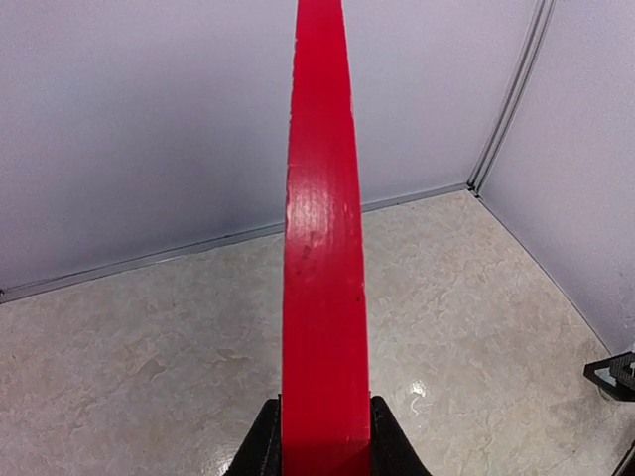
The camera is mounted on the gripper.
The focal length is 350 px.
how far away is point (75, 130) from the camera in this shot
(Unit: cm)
Roughly 38.0 centimetres.
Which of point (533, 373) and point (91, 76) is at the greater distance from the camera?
Point (533, 373) sits farther back.
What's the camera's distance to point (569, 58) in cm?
That's 53.6 centimetres.
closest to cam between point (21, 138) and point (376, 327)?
It's point (21, 138).
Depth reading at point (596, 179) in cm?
Around 56.2 centimetres.
